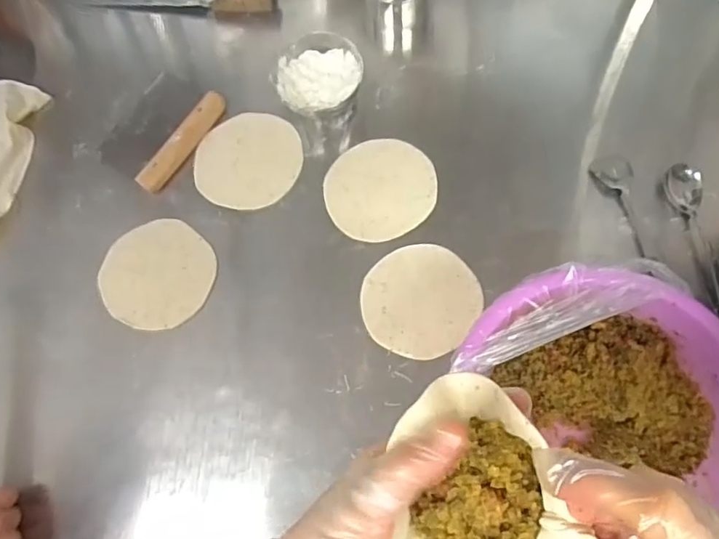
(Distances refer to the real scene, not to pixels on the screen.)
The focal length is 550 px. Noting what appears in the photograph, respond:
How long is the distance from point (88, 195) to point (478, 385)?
1.961 feet

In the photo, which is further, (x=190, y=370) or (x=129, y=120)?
(x=129, y=120)

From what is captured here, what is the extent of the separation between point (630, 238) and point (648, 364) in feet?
0.58

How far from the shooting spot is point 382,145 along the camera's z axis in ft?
2.24

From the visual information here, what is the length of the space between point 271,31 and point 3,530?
26.29 inches

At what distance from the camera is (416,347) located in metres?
0.60

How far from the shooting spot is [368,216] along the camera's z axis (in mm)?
656

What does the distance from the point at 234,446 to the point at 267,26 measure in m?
0.56

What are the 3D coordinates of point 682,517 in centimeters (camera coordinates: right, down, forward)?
(10.8, 8.3, 18.2)

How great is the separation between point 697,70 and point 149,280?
78.2cm

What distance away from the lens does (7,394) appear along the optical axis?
61.9 cm

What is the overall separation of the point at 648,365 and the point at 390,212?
0.32 meters

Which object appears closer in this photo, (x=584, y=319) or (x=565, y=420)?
(x=584, y=319)

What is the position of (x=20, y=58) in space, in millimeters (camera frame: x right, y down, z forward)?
(-504, -315, 846)

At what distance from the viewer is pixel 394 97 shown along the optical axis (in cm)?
70.7

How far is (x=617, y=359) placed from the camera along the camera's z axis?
516 mm

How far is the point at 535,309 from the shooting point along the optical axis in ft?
1.64

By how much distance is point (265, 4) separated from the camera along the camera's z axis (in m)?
0.73

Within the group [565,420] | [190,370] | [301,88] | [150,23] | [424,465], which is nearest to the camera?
[424,465]

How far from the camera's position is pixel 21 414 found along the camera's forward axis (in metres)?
0.64

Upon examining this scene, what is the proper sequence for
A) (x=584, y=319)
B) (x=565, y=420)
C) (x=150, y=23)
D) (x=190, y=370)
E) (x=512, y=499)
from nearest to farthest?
(x=512, y=499)
(x=584, y=319)
(x=565, y=420)
(x=190, y=370)
(x=150, y=23)

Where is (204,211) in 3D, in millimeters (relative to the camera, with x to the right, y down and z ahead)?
(-187, -70, 677)
